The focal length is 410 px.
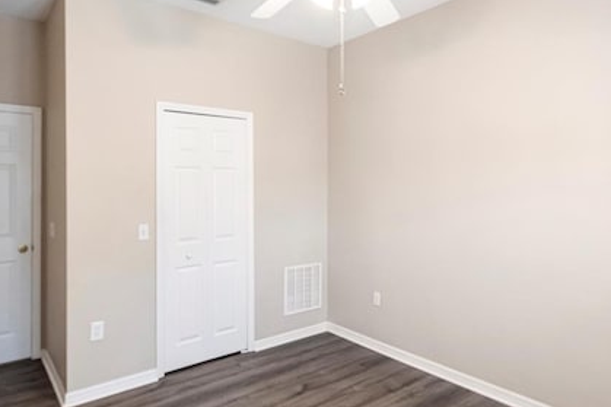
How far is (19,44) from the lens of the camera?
3407 millimetres

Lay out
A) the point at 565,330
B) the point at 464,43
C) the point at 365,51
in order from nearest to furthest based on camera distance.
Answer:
the point at 565,330, the point at 464,43, the point at 365,51

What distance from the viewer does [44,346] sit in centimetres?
354

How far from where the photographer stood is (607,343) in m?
2.35

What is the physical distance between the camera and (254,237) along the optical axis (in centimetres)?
373

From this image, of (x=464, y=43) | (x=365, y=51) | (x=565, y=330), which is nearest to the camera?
(x=565, y=330)

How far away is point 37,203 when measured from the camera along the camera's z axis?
3526 mm

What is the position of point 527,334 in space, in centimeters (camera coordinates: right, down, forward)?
(147, 86, 269)

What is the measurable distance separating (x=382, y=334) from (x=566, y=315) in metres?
1.56

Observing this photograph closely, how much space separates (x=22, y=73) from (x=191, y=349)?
8.66 feet

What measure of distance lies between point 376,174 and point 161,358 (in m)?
2.31

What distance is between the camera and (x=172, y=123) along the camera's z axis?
10.6 ft

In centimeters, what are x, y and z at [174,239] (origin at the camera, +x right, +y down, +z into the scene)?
(-103, 28, 330)

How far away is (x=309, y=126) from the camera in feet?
13.3

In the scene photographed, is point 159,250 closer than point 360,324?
Yes

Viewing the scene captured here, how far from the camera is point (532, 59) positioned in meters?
2.60

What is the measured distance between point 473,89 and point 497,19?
19.1 inches

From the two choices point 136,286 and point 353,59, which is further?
point 353,59

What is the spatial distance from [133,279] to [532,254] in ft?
9.12

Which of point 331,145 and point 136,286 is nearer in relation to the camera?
point 136,286

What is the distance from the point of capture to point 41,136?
351cm

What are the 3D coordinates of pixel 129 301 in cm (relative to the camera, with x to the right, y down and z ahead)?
(-127, 70, 306)

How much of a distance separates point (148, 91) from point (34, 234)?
1596 mm
